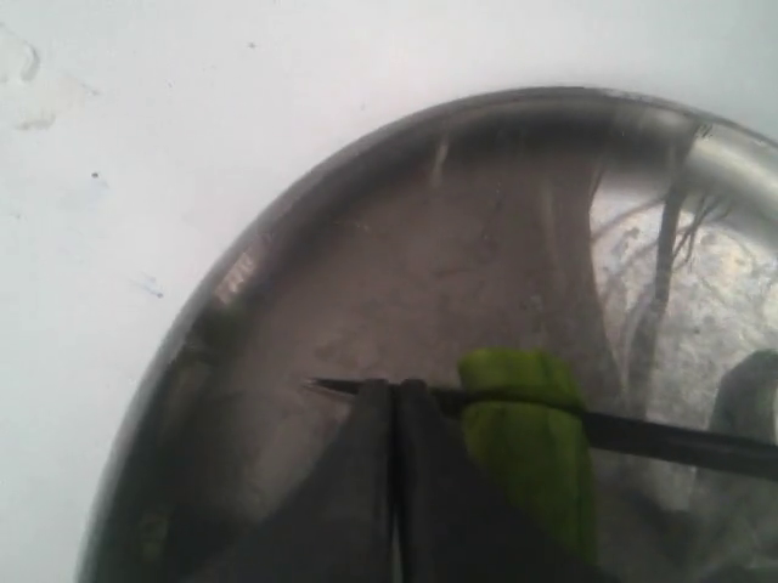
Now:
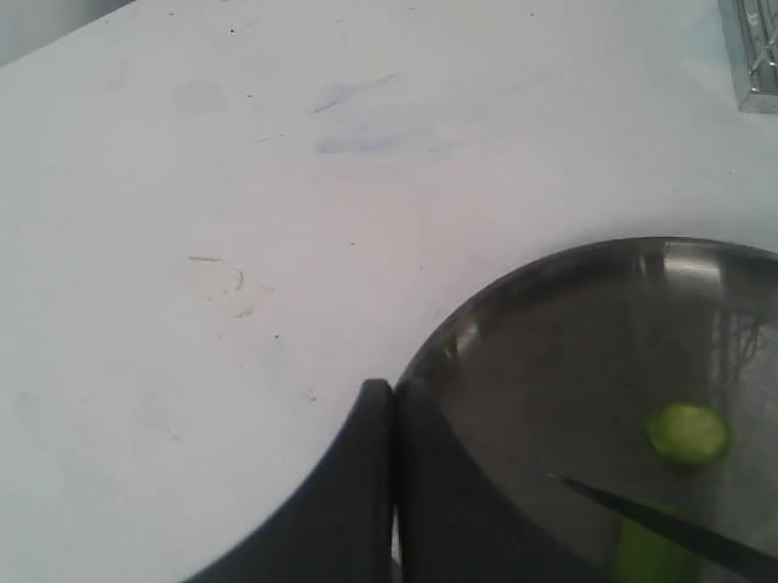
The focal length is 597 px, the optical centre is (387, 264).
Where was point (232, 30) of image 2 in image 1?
out of view
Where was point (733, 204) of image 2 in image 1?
[770, 107]
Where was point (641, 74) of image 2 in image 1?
out of view
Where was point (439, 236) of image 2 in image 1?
[393, 70]
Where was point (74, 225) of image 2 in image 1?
out of view
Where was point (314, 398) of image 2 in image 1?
[158, 295]
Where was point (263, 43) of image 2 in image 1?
out of view
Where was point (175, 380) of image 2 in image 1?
out of view
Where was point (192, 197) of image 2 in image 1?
out of view
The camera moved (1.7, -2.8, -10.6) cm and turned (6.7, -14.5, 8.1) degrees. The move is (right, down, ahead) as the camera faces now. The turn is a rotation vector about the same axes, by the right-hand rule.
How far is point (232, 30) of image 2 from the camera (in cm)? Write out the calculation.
Match in image 1: out of view, so can't triangulate
Depth by eye: about 39.0 cm
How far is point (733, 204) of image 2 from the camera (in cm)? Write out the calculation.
Match in image 1: (770, 107)
Lens distortion: small
With the camera's turn undone = (770, 107) rotated by (-6.7, 14.5, -8.1) degrees = (982, 80)
Parallax in x = 982 - 733 = 249 px
Pixels from centre = 982 - 387 = 595 px
Depth = (focal length * move right - pixels from centre * move ahead) / parallax = (597 * 1.7 - 595 * (-10.6)) / 249 = (1014.9 - (-6307)) / 249 = 7321.9 / 249 = 29.4 cm
